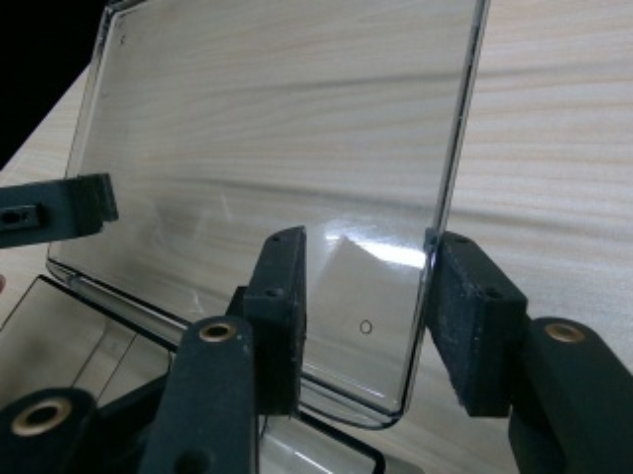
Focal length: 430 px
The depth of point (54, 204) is 16.4 centimeters.
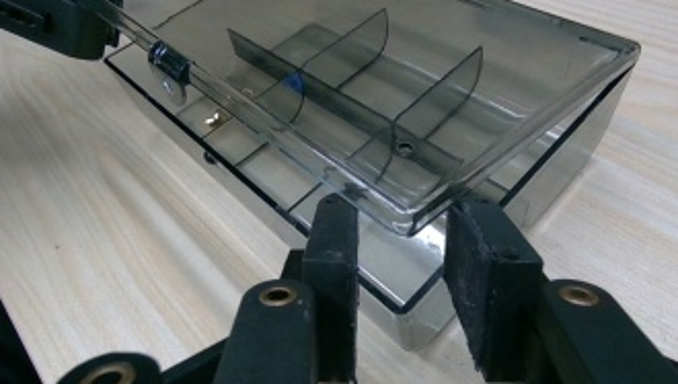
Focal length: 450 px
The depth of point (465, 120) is 20.3 centimeters.
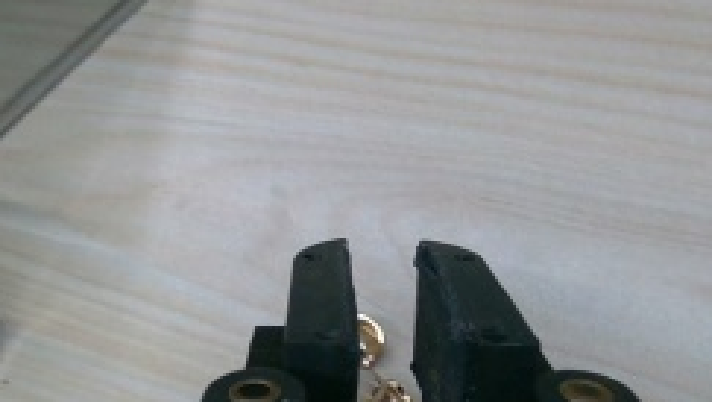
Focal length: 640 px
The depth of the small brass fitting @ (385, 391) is 12.3 centimeters.
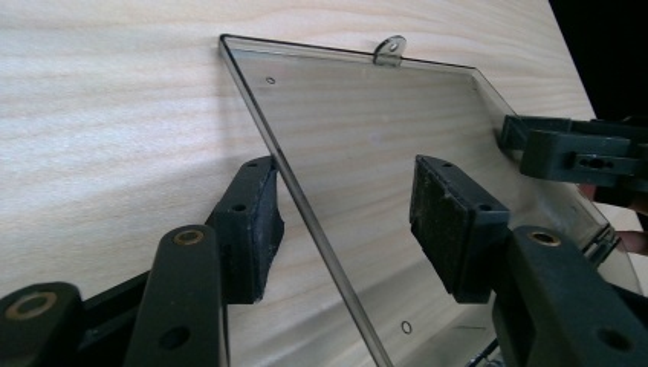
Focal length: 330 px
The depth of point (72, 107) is 8.6 centimeters.
